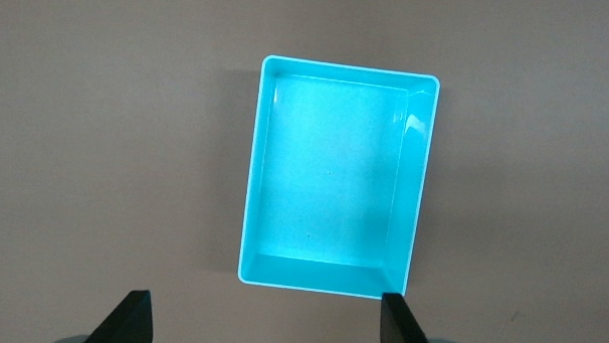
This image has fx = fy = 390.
<question>Q: lateral offset of the blue container at (251, 183) from the end effector's fingertips. Use m.</question>
<answer>0.045 meters left</answer>
<question>How far is the blue container at (251, 183) from the tool's pointing line, up or down, in the wrist camera image? Use m.</question>
<answer>0.006 meters up</answer>
